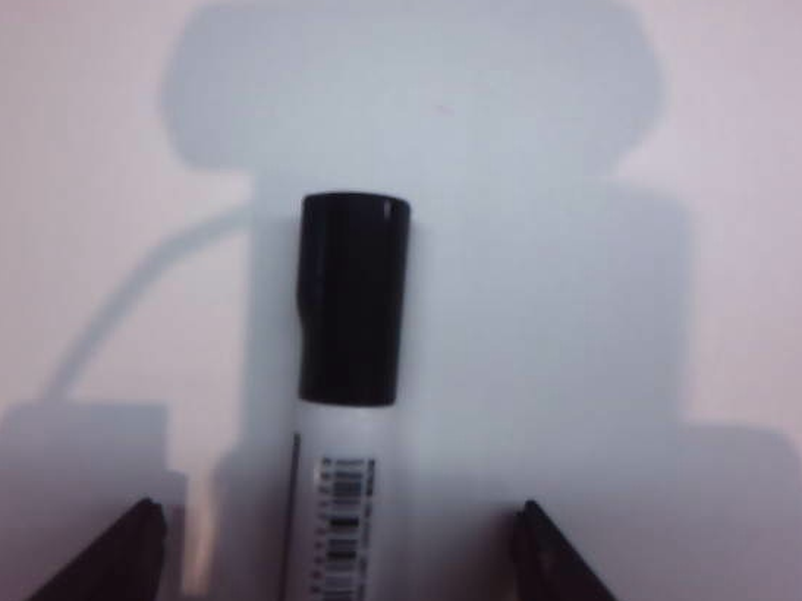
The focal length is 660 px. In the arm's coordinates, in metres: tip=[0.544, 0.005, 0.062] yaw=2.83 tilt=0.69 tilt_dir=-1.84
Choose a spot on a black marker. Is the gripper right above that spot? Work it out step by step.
Black marker: pixel (349, 403)
Going straight down, the gripper lands at: (342, 526)
Error right in the picture ≈ 0.000 m
Error up in the picture ≈ 0.018 m
Picture right, in the arm's axes = (cos(yaw), sin(yaw)) = (cos(2.83), sin(2.83)) = (-0.952, 0.307)
Picture up, in the arm's axes = (-sin(yaw), cos(yaw)) = (-0.307, -0.952)
Move = error right × picture right + error up × picture up = 0.000 × (-0.952, 0.307) + 0.018 × (-0.307, -0.952) = (-0.006, -0.017) m
Goal = tip + move = (0.544, 0.005) + (-0.006, -0.017) = (0.538, -0.012) m
Length of the move = √((-0.006)² + (-0.017)²) = 0.018 m
Lined up (within 0.02 m)? 0.018 < 0.02, so yes
